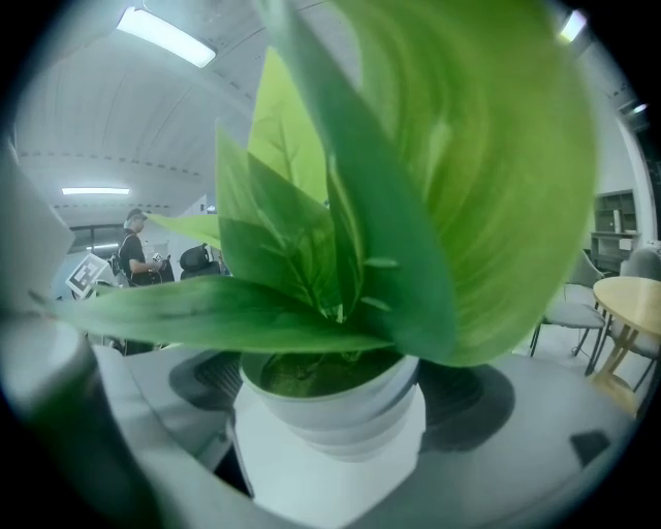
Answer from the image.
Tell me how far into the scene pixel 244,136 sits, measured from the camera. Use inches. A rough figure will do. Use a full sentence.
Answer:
In camera coordinates, pixel 244,136 has a depth of 69 in.
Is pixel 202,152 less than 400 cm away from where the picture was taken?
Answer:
Yep
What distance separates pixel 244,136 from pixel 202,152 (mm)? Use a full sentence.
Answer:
The distance separating pixel 244,136 and pixel 202,152 is roughly 757 mm.
